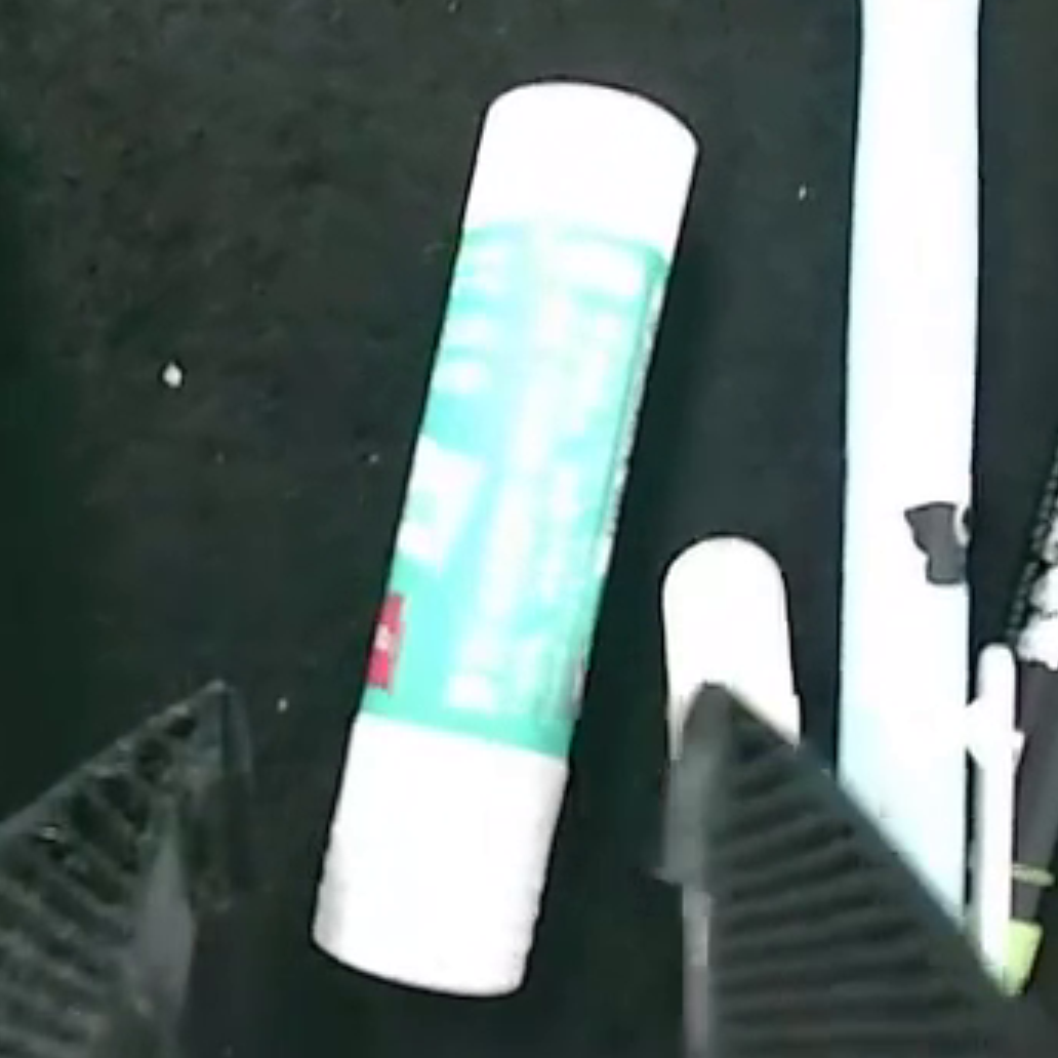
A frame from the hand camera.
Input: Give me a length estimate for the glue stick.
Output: 8.8 cm.
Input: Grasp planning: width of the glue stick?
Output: 2.1 cm.
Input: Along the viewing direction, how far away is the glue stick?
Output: 13.1 cm.
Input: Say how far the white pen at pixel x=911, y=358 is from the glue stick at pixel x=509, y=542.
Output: 4.4 cm.
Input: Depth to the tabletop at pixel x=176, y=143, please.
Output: 15.5 cm.
